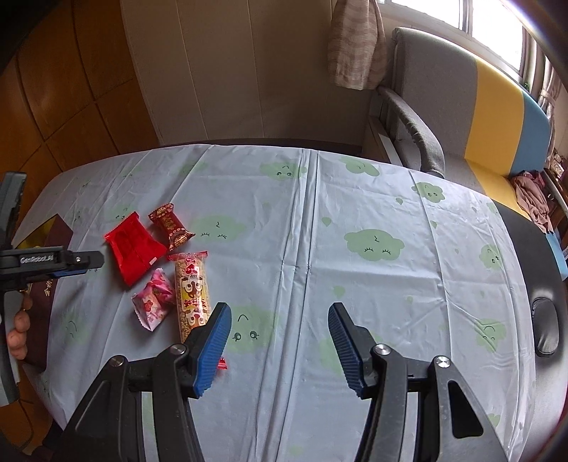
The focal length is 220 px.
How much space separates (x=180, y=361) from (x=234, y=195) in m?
0.24

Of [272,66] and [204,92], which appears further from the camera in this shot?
[204,92]

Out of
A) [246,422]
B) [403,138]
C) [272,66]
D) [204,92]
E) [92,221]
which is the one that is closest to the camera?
[246,422]

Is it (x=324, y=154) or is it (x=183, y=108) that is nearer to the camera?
(x=324, y=154)

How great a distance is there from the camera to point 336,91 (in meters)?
0.94

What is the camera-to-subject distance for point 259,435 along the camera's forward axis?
127 mm

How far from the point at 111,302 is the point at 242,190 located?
0.23 meters

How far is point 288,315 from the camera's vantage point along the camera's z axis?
190mm

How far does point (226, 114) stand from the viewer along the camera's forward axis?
1168 millimetres

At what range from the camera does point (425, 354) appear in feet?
0.51

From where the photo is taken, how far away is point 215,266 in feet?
0.73

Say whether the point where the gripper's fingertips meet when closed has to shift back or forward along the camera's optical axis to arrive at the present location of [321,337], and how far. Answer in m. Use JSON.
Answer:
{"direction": "forward", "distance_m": 0.048}

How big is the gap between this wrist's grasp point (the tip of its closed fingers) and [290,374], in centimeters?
7.5

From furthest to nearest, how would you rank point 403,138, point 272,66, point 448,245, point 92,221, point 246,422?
point 272,66, point 403,138, point 92,221, point 448,245, point 246,422

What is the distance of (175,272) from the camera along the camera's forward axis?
0.624ft

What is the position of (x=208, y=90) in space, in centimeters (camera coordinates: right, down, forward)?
(-43.7, -96.1, 103.4)

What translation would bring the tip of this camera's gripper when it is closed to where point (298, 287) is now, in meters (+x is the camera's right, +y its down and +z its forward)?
(0.017, 0.001, 0.076)

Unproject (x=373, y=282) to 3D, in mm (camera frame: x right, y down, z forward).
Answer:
(94, 35, 205)

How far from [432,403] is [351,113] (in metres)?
1.32

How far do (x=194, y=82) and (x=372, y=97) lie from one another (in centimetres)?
104.7

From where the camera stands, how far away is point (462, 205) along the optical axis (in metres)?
0.27

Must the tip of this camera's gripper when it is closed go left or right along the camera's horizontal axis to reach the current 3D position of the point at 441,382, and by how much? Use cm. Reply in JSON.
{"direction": "right", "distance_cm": 5.2}

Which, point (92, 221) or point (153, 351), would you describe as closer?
point (153, 351)

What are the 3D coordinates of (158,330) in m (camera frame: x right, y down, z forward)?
(-0.119, 0.081, 0.180)

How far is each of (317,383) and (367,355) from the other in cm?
11.3

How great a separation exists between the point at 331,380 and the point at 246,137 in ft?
4.72

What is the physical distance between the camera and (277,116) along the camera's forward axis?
1142mm
